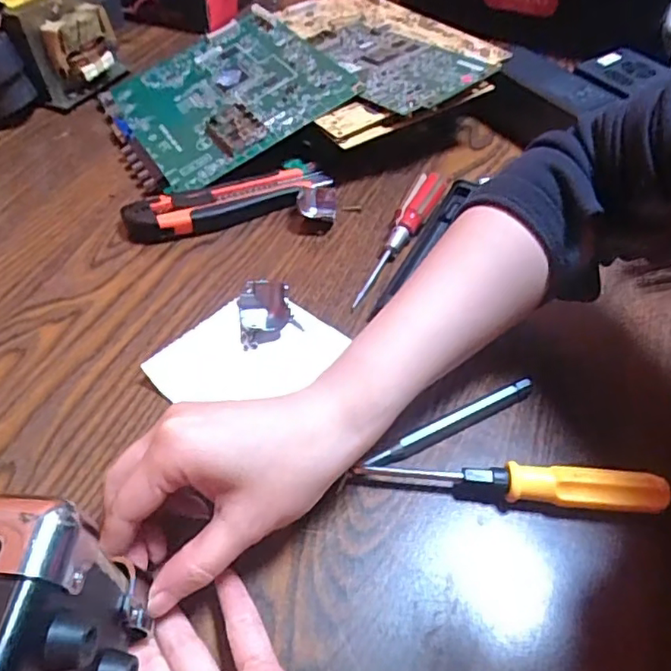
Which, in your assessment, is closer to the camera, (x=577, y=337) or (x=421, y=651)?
(x=421, y=651)

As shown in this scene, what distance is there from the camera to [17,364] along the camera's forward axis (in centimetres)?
35.7

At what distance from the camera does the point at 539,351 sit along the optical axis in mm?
384

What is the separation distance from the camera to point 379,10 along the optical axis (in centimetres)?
62.7

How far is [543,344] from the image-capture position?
1.263ft

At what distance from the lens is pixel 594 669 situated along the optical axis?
0.849ft

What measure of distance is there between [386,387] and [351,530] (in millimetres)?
82

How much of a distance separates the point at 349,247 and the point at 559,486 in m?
0.227

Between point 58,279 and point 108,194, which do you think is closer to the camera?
point 58,279

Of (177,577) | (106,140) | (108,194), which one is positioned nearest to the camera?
(177,577)

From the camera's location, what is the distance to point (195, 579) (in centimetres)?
24.0

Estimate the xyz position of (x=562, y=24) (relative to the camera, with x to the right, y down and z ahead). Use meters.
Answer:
(0.240, -0.328, 0.616)

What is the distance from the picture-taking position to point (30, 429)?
32.7 centimetres

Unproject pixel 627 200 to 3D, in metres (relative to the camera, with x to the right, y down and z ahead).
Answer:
(0.141, -0.065, 0.282)

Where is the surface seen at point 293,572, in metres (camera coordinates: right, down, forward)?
(-0.020, 0.115, 0.283)

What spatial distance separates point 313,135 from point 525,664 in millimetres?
402

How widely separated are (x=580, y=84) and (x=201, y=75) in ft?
1.123

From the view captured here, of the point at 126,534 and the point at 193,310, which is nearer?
the point at 126,534

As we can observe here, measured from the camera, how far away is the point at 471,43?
550 millimetres

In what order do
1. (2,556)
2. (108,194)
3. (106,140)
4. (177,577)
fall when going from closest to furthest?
(2,556) < (177,577) < (108,194) < (106,140)

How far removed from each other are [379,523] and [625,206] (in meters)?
0.198

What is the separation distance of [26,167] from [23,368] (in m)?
0.221

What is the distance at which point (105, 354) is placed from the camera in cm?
36.4
